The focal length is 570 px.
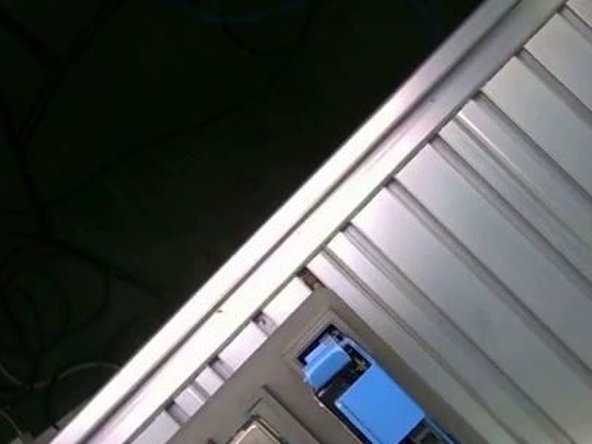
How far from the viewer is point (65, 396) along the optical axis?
118.4 centimetres

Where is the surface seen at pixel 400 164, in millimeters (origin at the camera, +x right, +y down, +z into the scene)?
(67, -37, 373)

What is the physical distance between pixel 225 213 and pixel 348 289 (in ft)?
2.875

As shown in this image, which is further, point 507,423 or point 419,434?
point 507,423

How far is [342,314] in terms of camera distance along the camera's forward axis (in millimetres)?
356

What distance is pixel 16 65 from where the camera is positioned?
1261 mm

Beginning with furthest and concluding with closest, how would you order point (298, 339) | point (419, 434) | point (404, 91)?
point (404, 91)
point (298, 339)
point (419, 434)

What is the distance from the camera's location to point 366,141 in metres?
0.371

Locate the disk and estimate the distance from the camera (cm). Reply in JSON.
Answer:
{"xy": [378, 410], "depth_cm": 19.7}

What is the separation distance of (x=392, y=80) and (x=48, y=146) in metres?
0.748

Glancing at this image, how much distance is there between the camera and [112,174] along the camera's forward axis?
4.044 feet

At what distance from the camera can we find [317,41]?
1.256 m

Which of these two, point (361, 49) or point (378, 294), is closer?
point (378, 294)

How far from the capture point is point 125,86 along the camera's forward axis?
1.252 meters

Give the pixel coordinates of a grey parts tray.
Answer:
(306, 323)

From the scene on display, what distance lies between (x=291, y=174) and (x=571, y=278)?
89.4 cm

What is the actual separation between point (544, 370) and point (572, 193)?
0.376 feet

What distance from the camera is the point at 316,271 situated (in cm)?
36.3

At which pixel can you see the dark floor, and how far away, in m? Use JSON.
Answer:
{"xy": [29, 136], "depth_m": 1.248}

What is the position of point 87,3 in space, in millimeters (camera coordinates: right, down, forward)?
(-446, -466, 1270)
